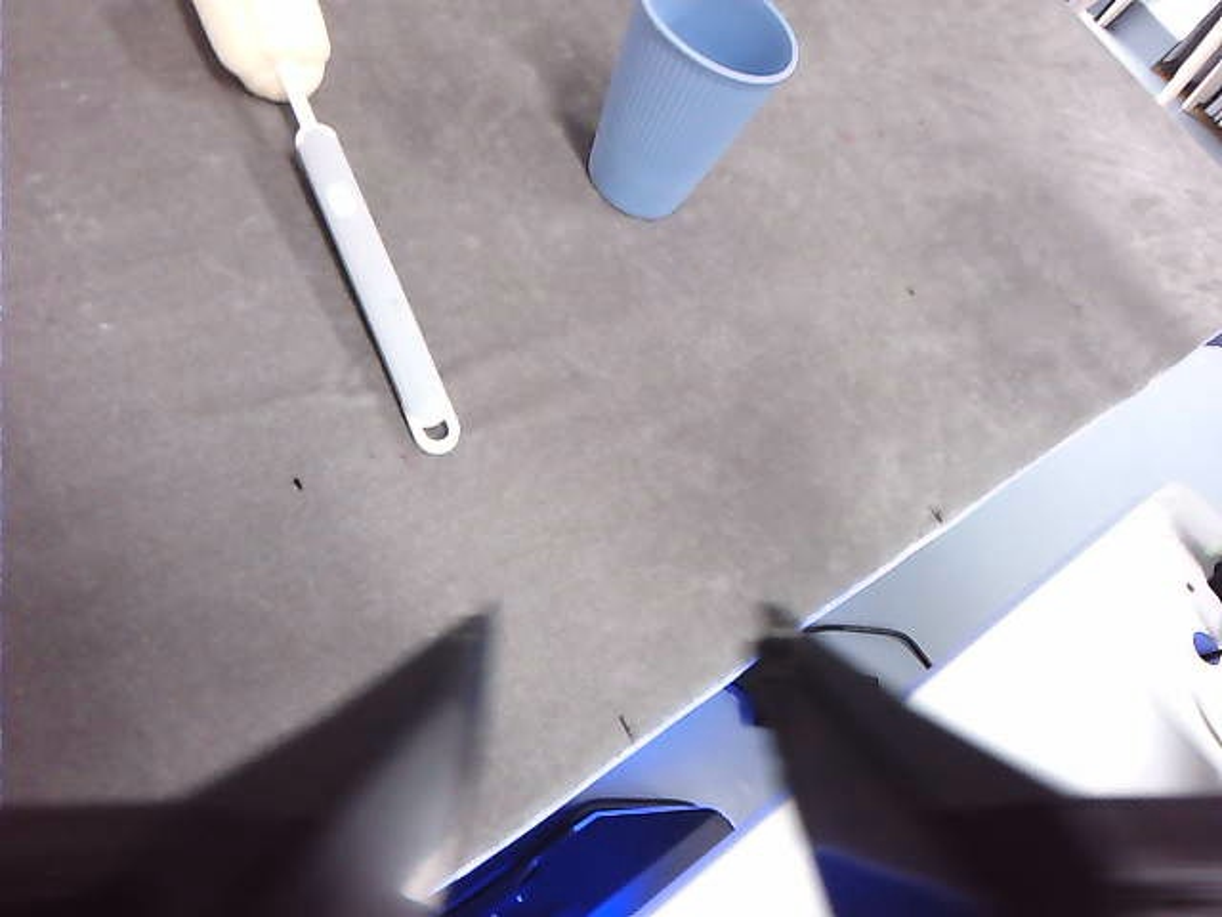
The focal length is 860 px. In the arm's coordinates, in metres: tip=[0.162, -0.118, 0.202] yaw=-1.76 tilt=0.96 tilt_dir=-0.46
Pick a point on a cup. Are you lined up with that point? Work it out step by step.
Cup: at (701, 62)
Spot straight below the gripper: (413, 838)
Error right in the picture ≈ 0.071 m
Error up in the picture ≈ 0.307 m
Picture right, in the arm's axes = (cos(yaw), sin(yaw)) = (cos(-1.76), sin(-1.76)) = (-0.188, -0.982)
Picture up, in the arm's axes = (-sin(yaw), cos(yaw)) = (0.982, -0.188)
Move = error right * picture right + error up * picture up = 0.071 * (-0.188, -0.982) + 0.307 * (0.982, -0.188) = (0.288, -0.127) m
New position = tip + move = (0.162, -0.118) + (0.288, -0.127) = (0.450, -0.245) m
Distance to move = sqrt(0.288^2 + (-0.127)^2) = 0.315 m
Lined up (within 0.02 m)? 0.315 >= 0.02, so no
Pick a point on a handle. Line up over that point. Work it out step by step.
Handle: at (413, 373)
Spot straight below the gripper: (413, 838)
Error right in the picture ≈ -0.026 m
Error up in the picture ≈ 0.176 m
Picture right, in the arm's axes = (cos(yaw), sin(yaw)) = (cos(-1.76), sin(-1.76)) = (-0.188, -0.982)
Picture up, in the arm's axes = (-sin(yaw), cos(yaw)) = (0.982, -0.188)
Move = error right * picture right + error up * picture up = -0.026 * (-0.188, -0.982) + 0.176 * (0.982, -0.188) = (0.178, -0.008) m
New position = tip + move = (0.162, -0.118) + (0.178, -0.008) = (0.340, -0.126) m
Distance to move = sqrt(0.178^2 + (-0.008)^2) = 0.178 m
Lined up already (within 0.02 m)? 0.178 >= 0.02, so no
